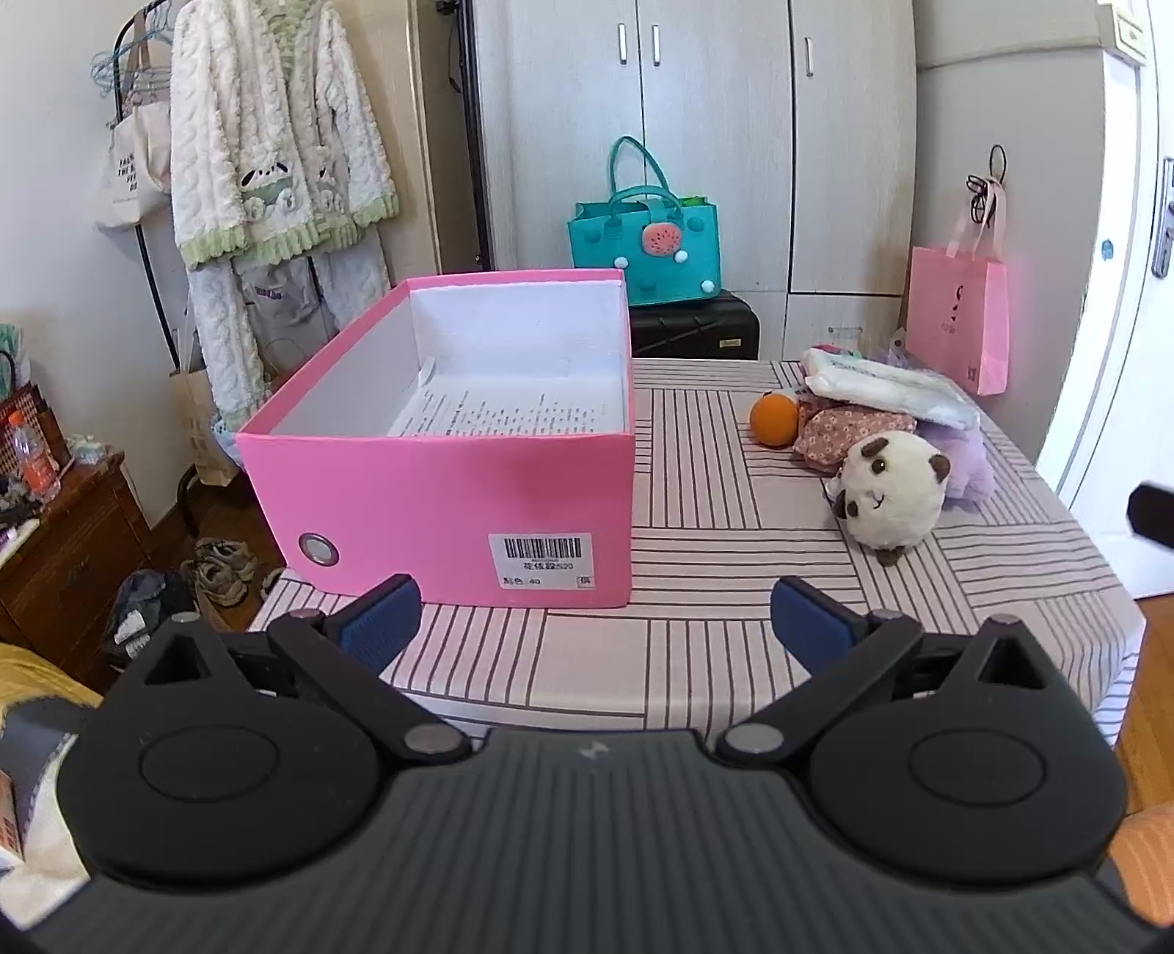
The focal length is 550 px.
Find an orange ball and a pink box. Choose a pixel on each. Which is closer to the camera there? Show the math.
Orange ball: pixel (772, 415), depth ≈ 40.1 cm
Pink box: pixel (454, 442), depth ≈ 23.1 cm
Compare the depths: 23.1 < 40.1
Closer: pink box
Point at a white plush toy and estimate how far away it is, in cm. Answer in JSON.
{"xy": [890, 485], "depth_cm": 27.5}
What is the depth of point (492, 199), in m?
1.115
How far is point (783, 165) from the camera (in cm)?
107.4
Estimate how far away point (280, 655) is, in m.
0.080
